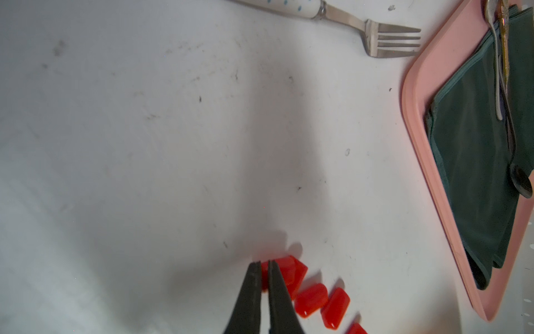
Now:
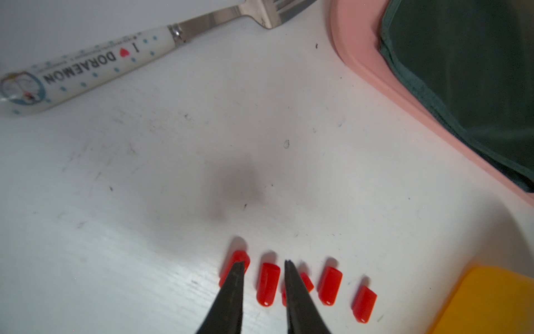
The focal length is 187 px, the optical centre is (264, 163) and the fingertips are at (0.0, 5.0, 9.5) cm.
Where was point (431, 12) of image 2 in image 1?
[458, 114]
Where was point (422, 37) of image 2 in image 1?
[450, 127]
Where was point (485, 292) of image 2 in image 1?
out of view
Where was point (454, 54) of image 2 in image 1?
[461, 152]
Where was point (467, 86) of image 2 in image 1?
[462, 181]
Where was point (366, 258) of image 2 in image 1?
[365, 294]
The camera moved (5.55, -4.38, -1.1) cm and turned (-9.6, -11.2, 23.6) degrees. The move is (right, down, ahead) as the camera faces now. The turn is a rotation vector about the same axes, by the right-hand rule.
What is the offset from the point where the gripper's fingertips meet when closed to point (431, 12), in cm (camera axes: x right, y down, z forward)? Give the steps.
Same point in image 1: (458, 114)
Lens distortion: small
With the camera's turn undone = (458, 114) rotated by (9.6, 11.2, -23.6) degrees = (523, -57)
Disparity in x = 523 - 431 = 92 px
Pixels from centre = 523 - 264 = 259 px
Depth = (focal length * move right - pixels from centre * move ahead) / disparity = (187 * 5.55 - 259 * (-1.1)) / 92 = (1037.85 - (-284.9)) / 92 = 1322.75 / 92 = 14.4 cm
Right of the camera ~ 12.9 cm
Down from the camera ~ -11.0 cm
Offset = (right, down, depth) - fingertips = (12.9, -11.0, 14.4) - (0.0, 5.0, 9.5) = (12.9, -16.0, 4.9) cm
Between the fingers? no
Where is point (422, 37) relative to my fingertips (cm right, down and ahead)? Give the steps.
Same point in image 1: (450, 127)
Lens distortion: small
With the camera's turn undone = (450, 127) rotated by (9.6, 11.2, -23.6) degrees = (514, -31)
Disparity in x = 514 - 422 = 92 px
Pixels from centre = 514 - 264 = 250 px
Depth = (focal length * move right - pixels from centre * move ahead) / disparity = (187 * 5.55 - 250 * (-1.1)) / 92 = (1037.85 - (-275)) / 92 = 1312.85 / 92 = 14.3 cm
Right of the camera ~ 12.1 cm
Down from the camera ~ -9.0 cm
Offset = (right, down, depth) - fingertips = (12.1, -9.0, 14.3) - (0.0, 5.0, 9.5) = (12.1, -14.0, 4.8) cm
Between the fingers? no
